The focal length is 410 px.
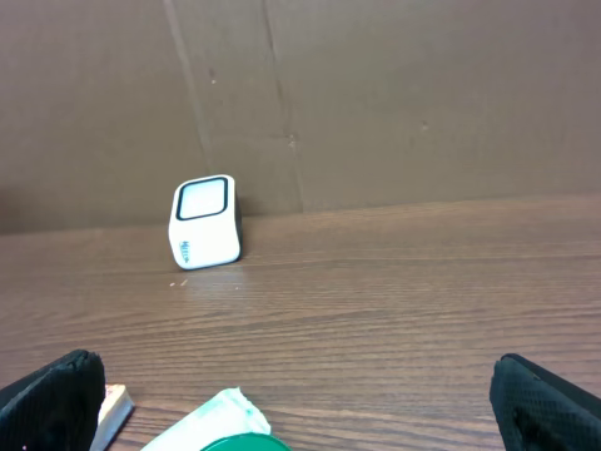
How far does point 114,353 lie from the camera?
41.3 cm

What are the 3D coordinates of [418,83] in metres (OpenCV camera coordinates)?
(0.155, -0.186, 0.530)

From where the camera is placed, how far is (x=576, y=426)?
6.7 cm

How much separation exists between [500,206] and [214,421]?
45.9 centimetres

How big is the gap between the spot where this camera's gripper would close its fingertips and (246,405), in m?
0.216

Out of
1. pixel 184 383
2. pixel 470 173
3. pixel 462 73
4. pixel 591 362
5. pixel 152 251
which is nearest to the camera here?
pixel 591 362

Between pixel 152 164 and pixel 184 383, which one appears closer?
pixel 184 383

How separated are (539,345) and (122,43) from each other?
652mm

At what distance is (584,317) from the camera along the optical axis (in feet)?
1.129

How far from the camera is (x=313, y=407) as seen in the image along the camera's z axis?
0.311 meters

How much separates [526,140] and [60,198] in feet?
2.627

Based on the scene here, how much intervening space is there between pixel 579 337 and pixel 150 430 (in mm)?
351

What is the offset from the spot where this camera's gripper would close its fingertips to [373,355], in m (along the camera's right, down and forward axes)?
(0.063, 0.077, 0.254)

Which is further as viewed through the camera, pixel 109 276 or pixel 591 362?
pixel 109 276

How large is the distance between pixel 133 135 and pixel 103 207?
0.562ft

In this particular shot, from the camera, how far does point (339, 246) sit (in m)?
0.531

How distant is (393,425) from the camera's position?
285 mm

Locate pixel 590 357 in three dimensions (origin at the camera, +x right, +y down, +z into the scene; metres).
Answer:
(0.220, 0.100, 0.306)

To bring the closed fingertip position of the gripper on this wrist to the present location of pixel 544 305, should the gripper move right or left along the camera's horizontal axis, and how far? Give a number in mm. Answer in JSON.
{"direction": "right", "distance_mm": 221}

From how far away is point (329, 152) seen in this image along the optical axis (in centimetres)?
60.2

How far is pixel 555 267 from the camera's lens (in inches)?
16.16

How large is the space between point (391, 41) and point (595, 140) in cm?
28.9

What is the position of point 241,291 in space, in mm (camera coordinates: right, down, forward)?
(-70, 77, 477)

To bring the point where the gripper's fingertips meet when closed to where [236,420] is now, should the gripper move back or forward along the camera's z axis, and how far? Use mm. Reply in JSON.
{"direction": "forward", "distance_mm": 181}

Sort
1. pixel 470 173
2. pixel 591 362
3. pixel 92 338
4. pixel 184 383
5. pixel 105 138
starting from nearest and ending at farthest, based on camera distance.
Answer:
pixel 591 362 → pixel 184 383 → pixel 92 338 → pixel 470 173 → pixel 105 138

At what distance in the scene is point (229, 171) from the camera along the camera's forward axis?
65.6 centimetres
